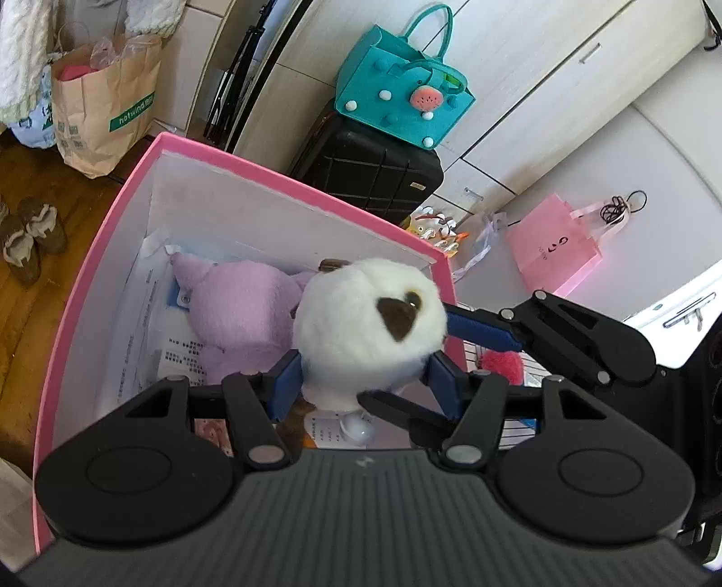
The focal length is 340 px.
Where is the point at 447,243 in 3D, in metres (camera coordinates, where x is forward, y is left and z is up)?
(1.277, -0.326, 0.138)

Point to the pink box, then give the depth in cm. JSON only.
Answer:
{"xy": [292, 185], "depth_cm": 18.2}

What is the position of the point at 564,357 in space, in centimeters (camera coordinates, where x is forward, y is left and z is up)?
(13.9, -9.7, -3.8)

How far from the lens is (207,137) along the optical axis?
111.2 centimetres

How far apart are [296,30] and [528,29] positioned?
0.616 metres

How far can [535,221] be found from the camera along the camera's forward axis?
103.0 cm

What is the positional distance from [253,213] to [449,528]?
0.629 feet

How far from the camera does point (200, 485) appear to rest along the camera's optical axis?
0.145ft

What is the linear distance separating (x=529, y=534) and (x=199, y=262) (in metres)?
0.210

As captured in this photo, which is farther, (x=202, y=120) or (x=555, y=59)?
(x=202, y=120)

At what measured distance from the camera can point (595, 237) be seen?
2.832 feet

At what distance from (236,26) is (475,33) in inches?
27.69

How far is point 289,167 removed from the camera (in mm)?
1028

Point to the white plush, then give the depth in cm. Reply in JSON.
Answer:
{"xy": [368, 325], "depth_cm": 13.9}

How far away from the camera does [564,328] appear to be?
15.5 centimetres

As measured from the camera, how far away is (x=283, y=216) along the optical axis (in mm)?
199

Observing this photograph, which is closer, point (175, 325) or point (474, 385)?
point (474, 385)

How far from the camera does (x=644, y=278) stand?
2.319ft

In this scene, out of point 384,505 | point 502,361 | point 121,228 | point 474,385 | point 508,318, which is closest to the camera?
point 384,505
